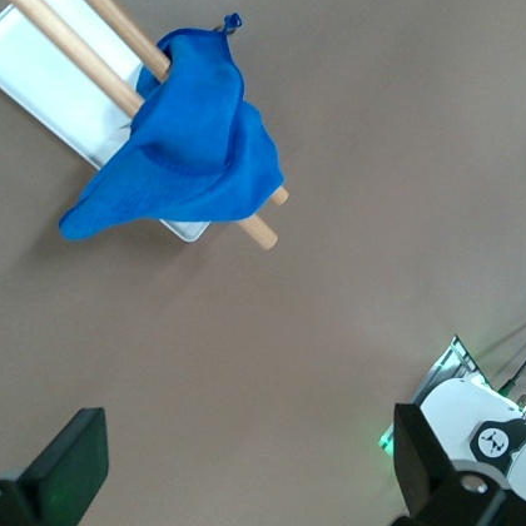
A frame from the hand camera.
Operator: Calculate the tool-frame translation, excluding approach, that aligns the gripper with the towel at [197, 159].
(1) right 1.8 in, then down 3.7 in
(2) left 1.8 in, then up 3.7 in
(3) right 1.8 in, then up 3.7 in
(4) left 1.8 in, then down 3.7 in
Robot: 2
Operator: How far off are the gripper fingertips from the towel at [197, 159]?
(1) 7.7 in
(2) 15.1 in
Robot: 1
